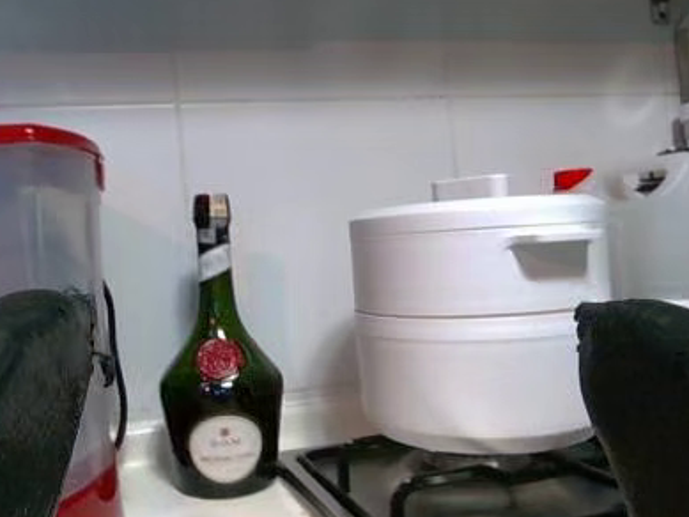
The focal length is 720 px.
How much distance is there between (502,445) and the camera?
1.573ft

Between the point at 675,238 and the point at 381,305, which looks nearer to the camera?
the point at 381,305

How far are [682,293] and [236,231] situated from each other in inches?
15.36

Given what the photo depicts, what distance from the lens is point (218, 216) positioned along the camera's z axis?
22.77 inches

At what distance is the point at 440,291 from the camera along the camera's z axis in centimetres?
48.8

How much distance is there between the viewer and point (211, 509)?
538 mm

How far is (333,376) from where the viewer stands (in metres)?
0.695

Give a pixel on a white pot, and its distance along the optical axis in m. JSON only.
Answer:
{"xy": [496, 308], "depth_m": 0.480}

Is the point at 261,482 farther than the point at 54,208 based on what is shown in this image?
Yes

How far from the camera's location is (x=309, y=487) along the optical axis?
54.8 centimetres

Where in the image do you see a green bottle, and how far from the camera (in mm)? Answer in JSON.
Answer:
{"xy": [220, 395], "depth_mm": 547}

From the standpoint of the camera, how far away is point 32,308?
80 mm

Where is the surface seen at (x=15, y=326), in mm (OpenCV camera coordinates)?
(-35, 7, 74)

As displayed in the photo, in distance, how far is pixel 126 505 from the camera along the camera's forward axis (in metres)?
0.547

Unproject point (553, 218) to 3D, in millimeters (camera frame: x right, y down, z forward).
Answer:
(135, -26, 480)

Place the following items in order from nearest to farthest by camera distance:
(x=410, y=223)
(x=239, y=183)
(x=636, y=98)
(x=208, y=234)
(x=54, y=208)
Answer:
(x=54, y=208), (x=410, y=223), (x=208, y=234), (x=239, y=183), (x=636, y=98)

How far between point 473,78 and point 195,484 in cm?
50.1

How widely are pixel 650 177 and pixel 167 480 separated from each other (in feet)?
1.630

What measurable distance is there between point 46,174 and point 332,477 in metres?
0.318
